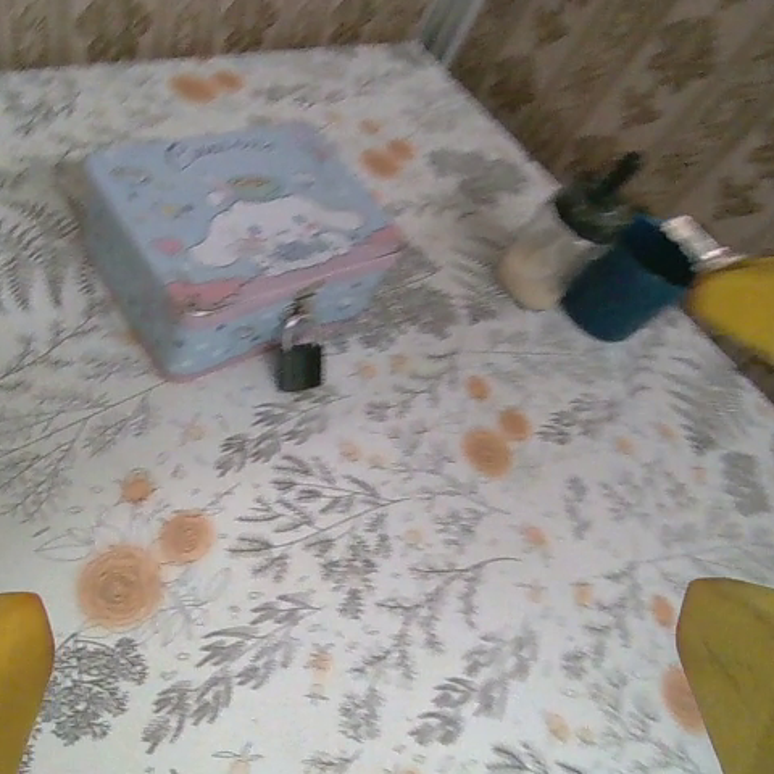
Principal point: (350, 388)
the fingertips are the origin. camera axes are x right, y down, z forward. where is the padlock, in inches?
(-1.3, -2.2, 12.3)
